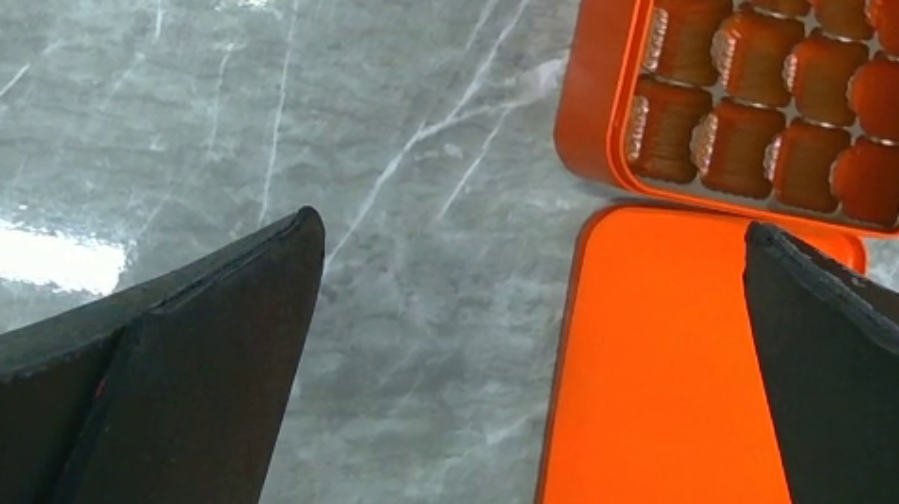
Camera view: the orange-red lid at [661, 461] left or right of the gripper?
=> right
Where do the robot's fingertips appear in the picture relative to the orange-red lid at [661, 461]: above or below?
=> above
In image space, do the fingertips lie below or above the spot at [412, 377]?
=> above
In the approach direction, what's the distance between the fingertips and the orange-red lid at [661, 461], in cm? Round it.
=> 4 cm
